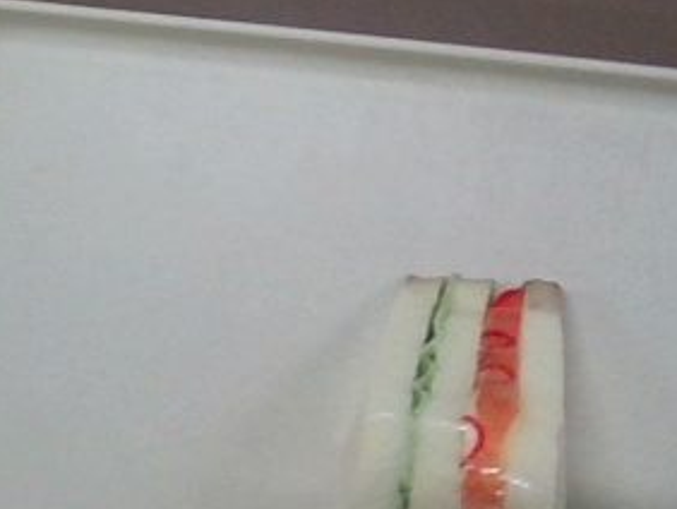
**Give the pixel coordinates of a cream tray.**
(90, 363)

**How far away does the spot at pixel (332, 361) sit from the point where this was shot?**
28.3 centimeters

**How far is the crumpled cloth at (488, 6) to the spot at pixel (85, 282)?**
Not in the image

